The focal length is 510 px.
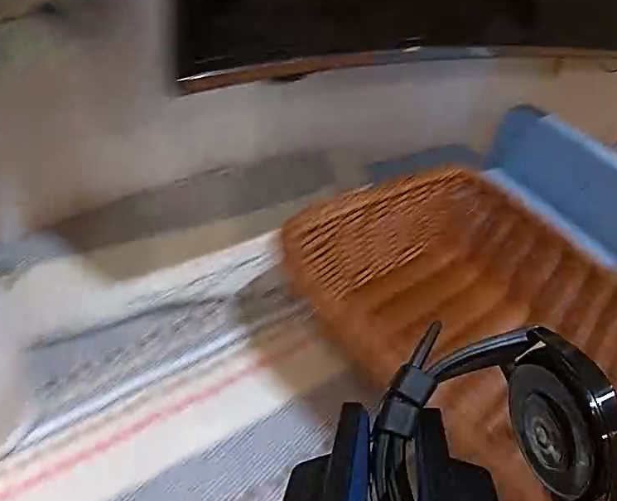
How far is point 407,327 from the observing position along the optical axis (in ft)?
1.073

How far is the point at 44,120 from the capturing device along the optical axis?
0.959ft

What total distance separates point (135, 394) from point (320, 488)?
8.96 inches

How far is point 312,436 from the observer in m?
0.274

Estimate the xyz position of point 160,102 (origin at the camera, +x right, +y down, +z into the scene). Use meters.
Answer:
(-0.105, -0.103, 0.335)

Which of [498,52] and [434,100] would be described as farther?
[434,100]

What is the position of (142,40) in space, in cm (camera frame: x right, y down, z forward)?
(-11.1, -13.5, 29.8)

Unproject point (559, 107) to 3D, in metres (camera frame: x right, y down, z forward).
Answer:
(0.329, -0.200, 0.607)

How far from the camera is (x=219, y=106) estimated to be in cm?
36.4

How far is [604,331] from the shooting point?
0.302m

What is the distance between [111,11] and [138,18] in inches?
0.81

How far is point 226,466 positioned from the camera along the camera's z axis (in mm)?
256

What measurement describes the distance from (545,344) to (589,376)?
1.5 cm

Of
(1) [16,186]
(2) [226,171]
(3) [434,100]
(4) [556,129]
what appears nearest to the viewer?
(1) [16,186]

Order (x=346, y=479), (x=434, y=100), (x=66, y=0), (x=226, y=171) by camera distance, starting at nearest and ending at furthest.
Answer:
(x=346, y=479) < (x=66, y=0) < (x=226, y=171) < (x=434, y=100)

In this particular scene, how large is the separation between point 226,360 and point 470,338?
0.160m

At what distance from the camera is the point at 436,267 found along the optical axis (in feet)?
1.220

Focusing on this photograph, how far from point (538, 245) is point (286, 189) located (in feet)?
0.651

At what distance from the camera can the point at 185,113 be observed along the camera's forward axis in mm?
352

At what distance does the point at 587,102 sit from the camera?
636 millimetres

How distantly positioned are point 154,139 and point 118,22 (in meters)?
0.094

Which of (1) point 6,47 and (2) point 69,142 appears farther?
(2) point 69,142
